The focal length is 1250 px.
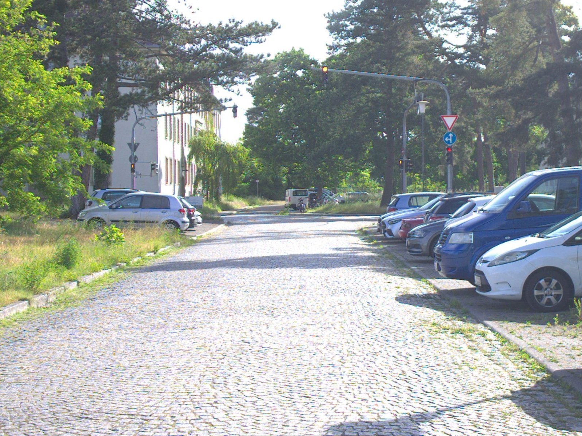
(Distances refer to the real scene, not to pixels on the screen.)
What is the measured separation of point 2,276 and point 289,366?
30.2 feet

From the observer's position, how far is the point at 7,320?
1572cm

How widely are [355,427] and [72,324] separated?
7472 mm

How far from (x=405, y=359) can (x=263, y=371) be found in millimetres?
1596

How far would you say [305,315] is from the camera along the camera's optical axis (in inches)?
611

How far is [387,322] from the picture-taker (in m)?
14.9

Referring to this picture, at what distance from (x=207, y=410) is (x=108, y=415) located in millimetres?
678

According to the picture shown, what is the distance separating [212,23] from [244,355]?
2231 inches

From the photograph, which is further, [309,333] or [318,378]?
[309,333]

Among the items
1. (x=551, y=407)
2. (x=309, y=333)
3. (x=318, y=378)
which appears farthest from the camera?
(x=309, y=333)

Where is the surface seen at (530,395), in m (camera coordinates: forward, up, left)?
(9.83, -1.39, -1.89)

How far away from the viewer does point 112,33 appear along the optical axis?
59.5 m

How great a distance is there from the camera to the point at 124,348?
1209 cm

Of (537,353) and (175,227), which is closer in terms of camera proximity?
(537,353)

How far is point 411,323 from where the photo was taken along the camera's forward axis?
1493 centimetres

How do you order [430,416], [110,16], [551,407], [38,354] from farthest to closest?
[110,16] > [38,354] > [551,407] > [430,416]

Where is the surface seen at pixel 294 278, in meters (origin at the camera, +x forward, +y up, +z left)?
(21.39, -1.03, -0.05)

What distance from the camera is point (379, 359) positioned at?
11.3m

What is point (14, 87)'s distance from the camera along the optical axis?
3895 cm

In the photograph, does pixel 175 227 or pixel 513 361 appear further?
pixel 175 227

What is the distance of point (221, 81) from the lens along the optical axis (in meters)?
59.9

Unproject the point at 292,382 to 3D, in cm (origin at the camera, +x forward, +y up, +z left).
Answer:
(981, -129, -1)

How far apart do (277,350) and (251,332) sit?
1.71 m
